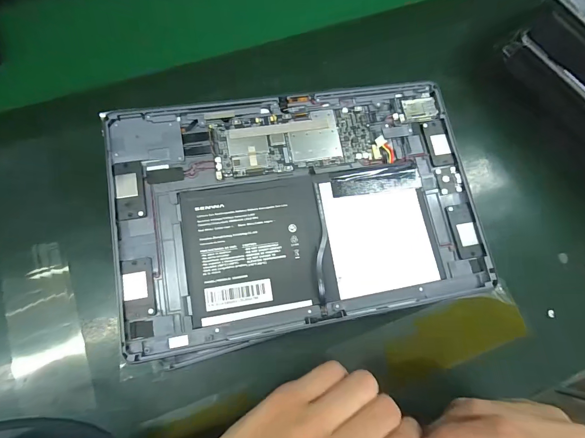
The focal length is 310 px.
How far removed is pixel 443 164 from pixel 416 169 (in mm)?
23

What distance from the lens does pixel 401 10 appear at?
13.67 inches

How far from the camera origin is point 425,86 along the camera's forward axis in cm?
25.5

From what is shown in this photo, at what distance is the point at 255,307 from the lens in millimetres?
201

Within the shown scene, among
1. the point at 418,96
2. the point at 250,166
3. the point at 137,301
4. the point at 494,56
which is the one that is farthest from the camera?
the point at 494,56

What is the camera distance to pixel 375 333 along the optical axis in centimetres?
26.7

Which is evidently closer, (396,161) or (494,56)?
(396,161)

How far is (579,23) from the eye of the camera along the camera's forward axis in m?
0.256

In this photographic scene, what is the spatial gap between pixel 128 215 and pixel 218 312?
0.289ft

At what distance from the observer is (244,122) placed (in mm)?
230

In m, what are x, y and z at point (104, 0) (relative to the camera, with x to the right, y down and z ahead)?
(-0.315, -0.365, 0.504)

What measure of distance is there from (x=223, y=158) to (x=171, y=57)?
0.528 m

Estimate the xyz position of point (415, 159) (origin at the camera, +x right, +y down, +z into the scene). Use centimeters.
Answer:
(9.5, -4.6, 24.3)

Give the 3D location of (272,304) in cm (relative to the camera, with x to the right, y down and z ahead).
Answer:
(-1.4, 5.6, 20.4)

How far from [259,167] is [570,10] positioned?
0.932ft

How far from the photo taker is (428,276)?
222mm

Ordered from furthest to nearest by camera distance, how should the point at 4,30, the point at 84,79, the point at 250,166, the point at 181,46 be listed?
1. the point at 181,46
2. the point at 84,79
3. the point at 4,30
4. the point at 250,166

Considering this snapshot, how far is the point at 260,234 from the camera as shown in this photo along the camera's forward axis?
0.213 metres

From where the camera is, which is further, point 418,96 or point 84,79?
point 84,79

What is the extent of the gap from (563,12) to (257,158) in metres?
0.279

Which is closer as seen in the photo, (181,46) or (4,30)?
(4,30)

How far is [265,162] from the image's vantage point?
225mm

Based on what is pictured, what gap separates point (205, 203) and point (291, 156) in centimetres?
7.1
